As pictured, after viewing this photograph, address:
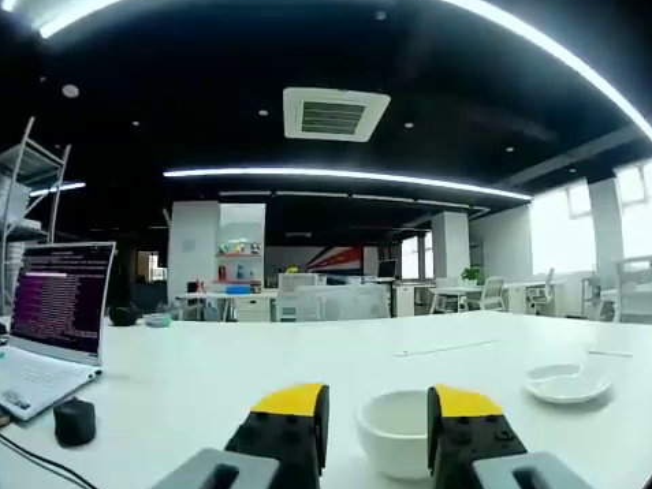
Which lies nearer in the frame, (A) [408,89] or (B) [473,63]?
(B) [473,63]

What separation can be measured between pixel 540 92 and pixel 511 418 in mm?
3105

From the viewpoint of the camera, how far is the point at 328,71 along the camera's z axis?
2222 millimetres

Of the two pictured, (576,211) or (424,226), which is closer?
(576,211)

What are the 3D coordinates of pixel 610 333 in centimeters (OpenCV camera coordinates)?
(75.5, 23.9, 46.4)

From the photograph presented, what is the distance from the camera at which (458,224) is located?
5.884 m

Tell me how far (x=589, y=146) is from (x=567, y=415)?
14.260 feet

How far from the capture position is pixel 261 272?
4.206 meters

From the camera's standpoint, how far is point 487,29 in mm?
1482

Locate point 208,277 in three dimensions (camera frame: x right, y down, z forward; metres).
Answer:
(-2.239, 0.603, 5.135)

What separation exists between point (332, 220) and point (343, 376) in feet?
17.730

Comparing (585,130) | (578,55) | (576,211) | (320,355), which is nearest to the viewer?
(320,355)

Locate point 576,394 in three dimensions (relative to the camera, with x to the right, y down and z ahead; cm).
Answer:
(33.6, 20.7, 24.4)

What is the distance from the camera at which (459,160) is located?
12.396 ft

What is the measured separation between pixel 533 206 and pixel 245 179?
19.073ft

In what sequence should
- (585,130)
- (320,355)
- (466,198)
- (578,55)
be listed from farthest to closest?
(466,198) → (585,130) → (578,55) → (320,355)

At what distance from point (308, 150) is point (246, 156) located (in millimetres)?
862

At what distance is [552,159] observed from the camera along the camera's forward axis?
3.260 meters

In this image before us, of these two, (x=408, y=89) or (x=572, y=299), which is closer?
(x=408, y=89)

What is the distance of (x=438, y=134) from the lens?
10.316 feet

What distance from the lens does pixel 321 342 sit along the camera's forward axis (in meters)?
0.801

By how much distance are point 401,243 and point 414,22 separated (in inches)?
185.49

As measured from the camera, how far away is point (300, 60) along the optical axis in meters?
2.073
